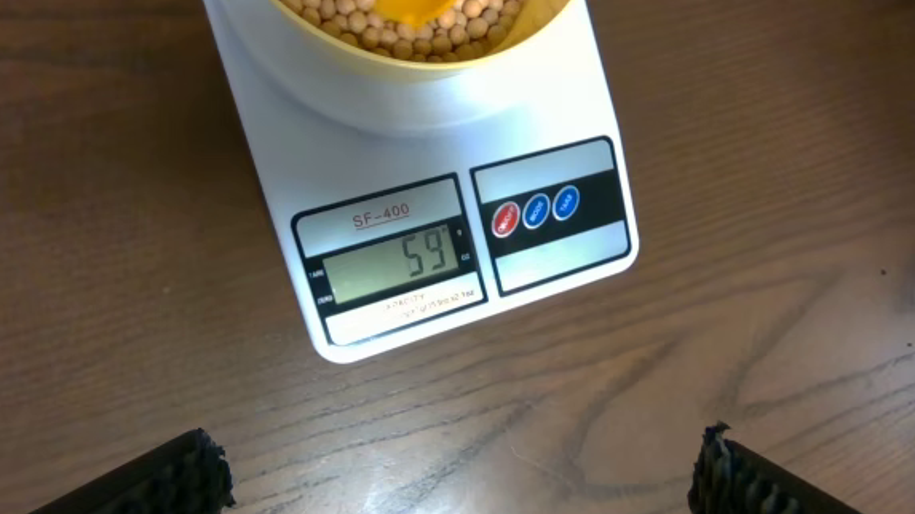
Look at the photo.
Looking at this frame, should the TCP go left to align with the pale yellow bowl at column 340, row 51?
Yes
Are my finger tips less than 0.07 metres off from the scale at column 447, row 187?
No
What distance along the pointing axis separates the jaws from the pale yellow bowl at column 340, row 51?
86 millimetres
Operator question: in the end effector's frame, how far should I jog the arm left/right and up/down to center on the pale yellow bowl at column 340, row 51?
Left by 34 millimetres, up by 68 millimetres
